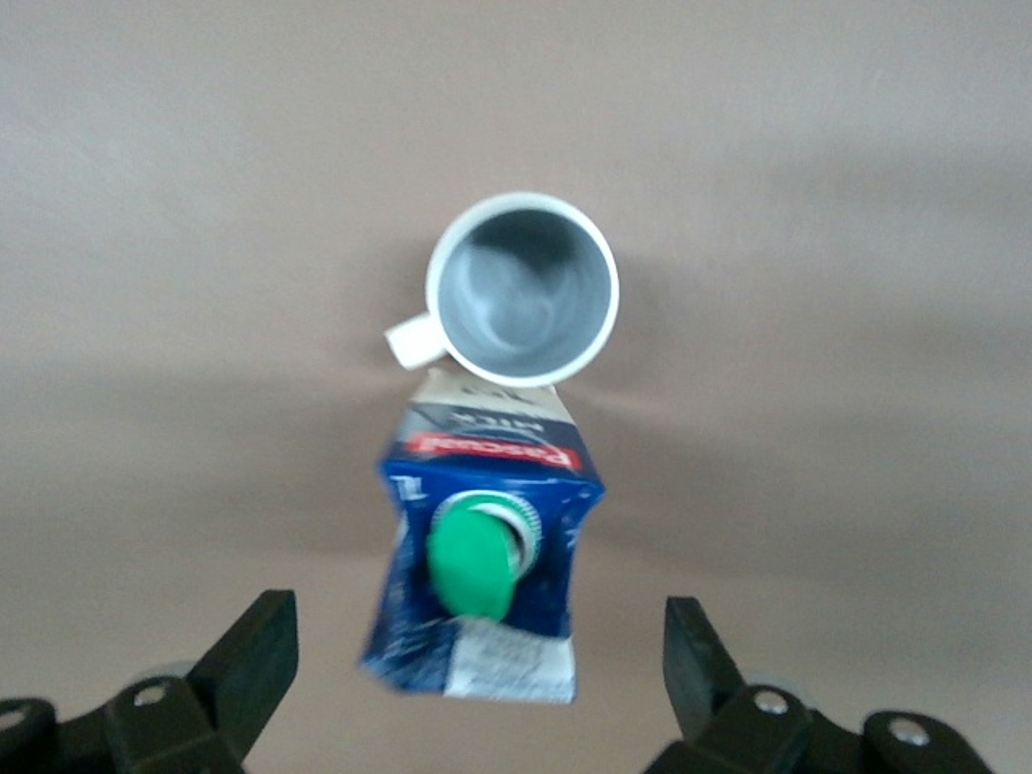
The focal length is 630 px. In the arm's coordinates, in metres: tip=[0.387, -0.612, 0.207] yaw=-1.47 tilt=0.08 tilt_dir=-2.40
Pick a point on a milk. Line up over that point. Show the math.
Milk: at (484, 565)
Where the gripper would land: (482, 598)
Error right in the picture ≈ 0.001 m
Error up in the picture ≈ 0.009 m
Picture right, in the arm's axes = (cos(yaw), sin(yaw)) = (cos(-1.47), sin(-1.47)) = (0.101, -0.995)
Picture up, in the arm's axes = (-sin(yaw), cos(yaw)) = (0.995, 0.101)
Move = error right × picture right + error up × picture up = 0.001 × (0.101, -0.995) + 0.009 × (0.995, 0.101) = (0.009, 0.000) m
Goal = tip + move = (0.387, -0.612) + (0.009, 0.000) = (0.396, -0.612) m
Length of the move = √(0.009² + 0.000²) = 0.009 m
Lined up to begin with (within 0.02 m)? 0.009 < 0.02, so yes
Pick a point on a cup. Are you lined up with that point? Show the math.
Cup: at (521, 291)
Where the gripper would land: (482, 598)
Error right in the picture ≈ 0.022 m
Error up in the picture ≈ 0.090 m
Picture right, in the arm's axes = (cos(yaw), sin(yaw)) = (cos(-1.47), sin(-1.47)) = (0.101, -0.995)
Picture up, in the arm's axes = (-sin(yaw), cos(yaw)) = (0.995, 0.101)
Move = error right × picture right + error up × picture up = 0.022 × (0.101, -0.995) + 0.090 × (0.995, 0.101) = (0.092, -0.013) m
Goal = tip + move = (0.387, -0.612) + (0.092, -0.013) = (0.479, -0.625) m
Length of the move = √(0.092² + (-0.013)²) = 0.093 m
Lined up (within 0.02 m)? 0.093 ≥ 0.02, so no
